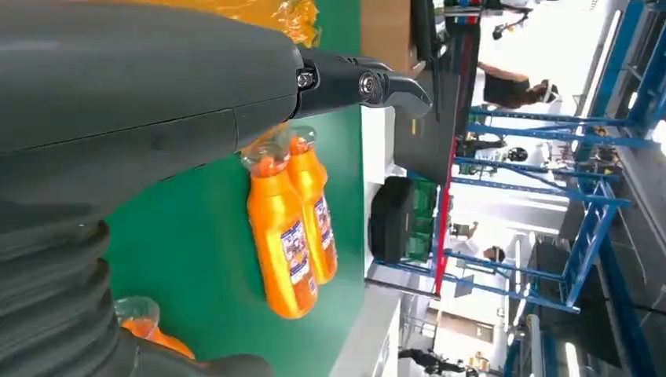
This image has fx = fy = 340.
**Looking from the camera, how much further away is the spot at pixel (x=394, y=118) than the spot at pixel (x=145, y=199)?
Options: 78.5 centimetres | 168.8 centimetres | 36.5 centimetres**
78.5 centimetres

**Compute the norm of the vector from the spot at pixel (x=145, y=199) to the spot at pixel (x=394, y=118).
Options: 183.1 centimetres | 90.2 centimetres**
90.2 centimetres

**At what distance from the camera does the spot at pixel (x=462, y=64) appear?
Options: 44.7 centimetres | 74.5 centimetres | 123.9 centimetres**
123.9 centimetres

